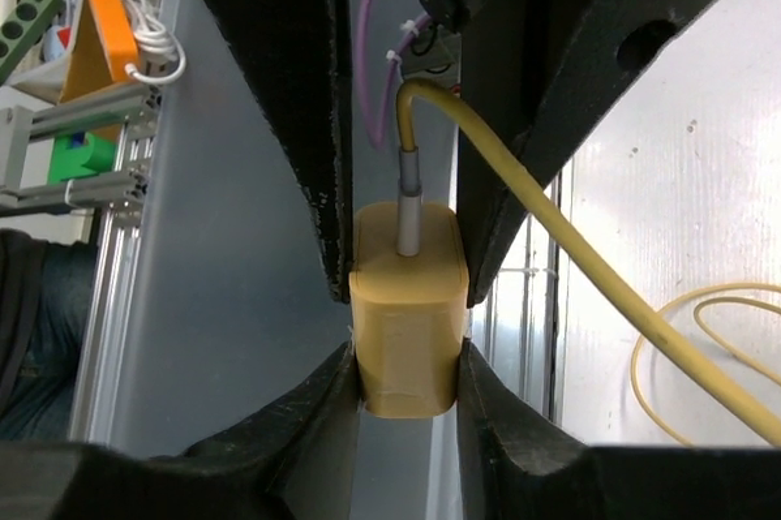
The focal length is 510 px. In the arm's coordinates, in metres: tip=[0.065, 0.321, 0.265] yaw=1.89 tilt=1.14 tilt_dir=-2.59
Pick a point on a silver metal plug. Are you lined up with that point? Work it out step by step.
Silver metal plug: at (408, 219)
Where the gripper would land if it went straight down: (579, 378)
Gap right in the image ≈ 0.019 m (as if seen from straight overhead; perspective puts the point's pixel left of the landing spot)
Gap up in the image ≈ 0.025 m
Image right, in the arm's axes = (cos(yaw), sin(yaw)) = (cos(1.89), sin(1.89)) = (-0.314, 0.949)
Image up, in the arm's axes = (-sin(yaw), cos(yaw)) = (-0.949, -0.314)
Move = gap right * image right + gap up * image up = 0.019 * (-0.314, 0.949) + 0.025 * (-0.949, -0.314) = (-0.030, 0.010) m
New position = tip + move = (0.065, 0.321) + (-0.030, 0.010) = (0.035, 0.331) m
Distance to move = sqrt((-0.030)^2 + 0.010^2) = 0.032 m
Lined up (within 0.02 m)? 0.032 >= 0.02, so no
